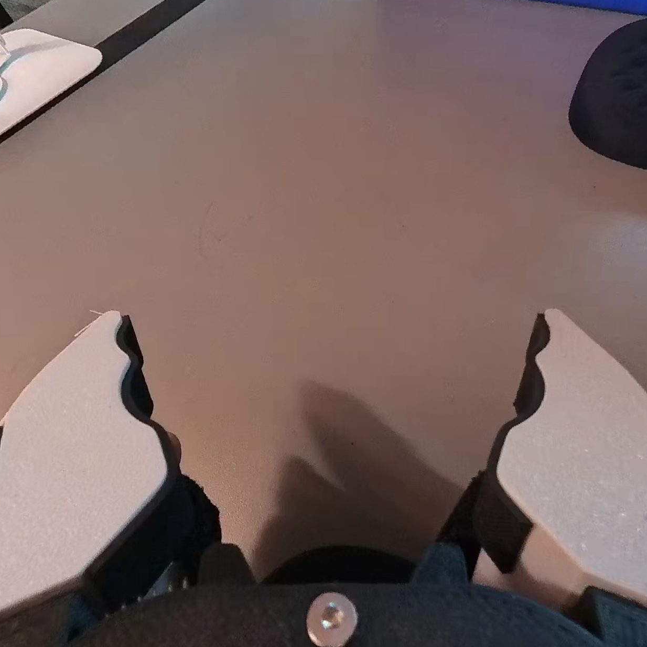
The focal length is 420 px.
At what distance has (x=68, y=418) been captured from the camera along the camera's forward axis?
8.3 centimetres

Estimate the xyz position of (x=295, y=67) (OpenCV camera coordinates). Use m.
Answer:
(-0.021, -0.196, 0.329)

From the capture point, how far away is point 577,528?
0.061 m

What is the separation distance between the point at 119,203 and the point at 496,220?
0.231 m

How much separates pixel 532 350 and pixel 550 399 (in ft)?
0.114

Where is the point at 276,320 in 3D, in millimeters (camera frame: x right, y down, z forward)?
(-23, -1, 210)

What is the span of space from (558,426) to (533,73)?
0.942ft

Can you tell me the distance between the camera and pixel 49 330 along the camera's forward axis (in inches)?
9.11

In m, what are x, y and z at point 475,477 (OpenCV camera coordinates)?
(0.058, 0.059, 0.157)

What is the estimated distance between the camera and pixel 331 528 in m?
0.157

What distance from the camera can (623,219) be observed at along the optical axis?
0.676ft

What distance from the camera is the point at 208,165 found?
0.283 m

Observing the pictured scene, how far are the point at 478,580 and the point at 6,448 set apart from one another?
141mm

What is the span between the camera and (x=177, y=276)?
0.237m

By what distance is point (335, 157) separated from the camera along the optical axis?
267 millimetres

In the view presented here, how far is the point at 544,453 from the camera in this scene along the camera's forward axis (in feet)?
0.240
